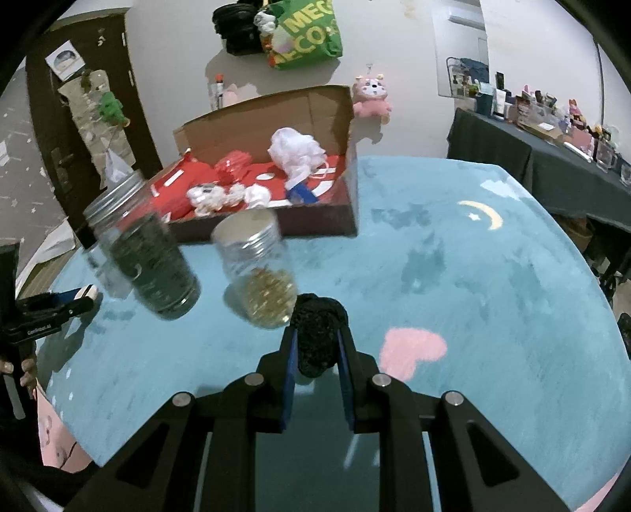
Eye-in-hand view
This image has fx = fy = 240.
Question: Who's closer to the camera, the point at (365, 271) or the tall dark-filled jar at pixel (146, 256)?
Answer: tall dark-filled jar at pixel (146, 256)

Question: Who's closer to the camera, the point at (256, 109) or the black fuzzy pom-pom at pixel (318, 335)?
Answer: black fuzzy pom-pom at pixel (318, 335)

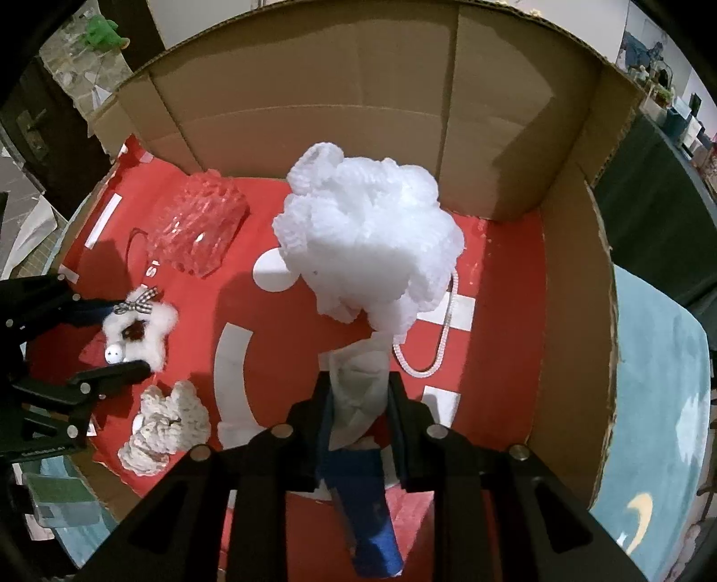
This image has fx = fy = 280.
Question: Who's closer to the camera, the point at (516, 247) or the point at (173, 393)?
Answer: point at (173, 393)

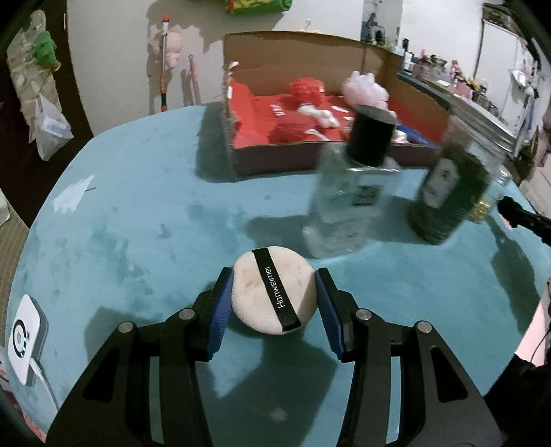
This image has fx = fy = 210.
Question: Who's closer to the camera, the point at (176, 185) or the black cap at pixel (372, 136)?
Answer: black cap at pixel (372, 136)

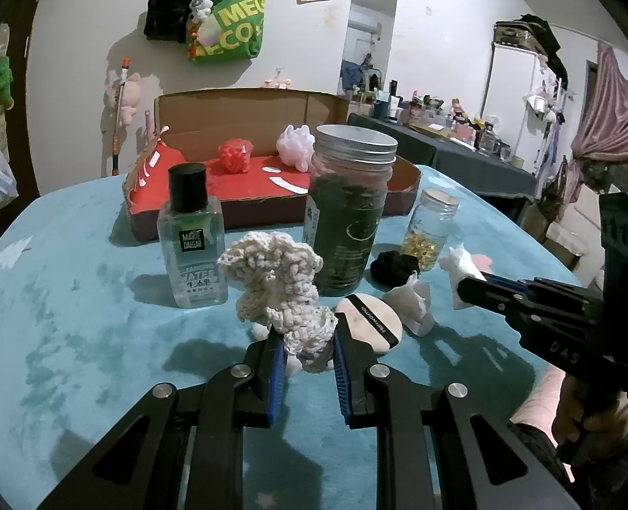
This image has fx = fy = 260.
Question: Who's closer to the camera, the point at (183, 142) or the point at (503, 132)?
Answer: point at (183, 142)

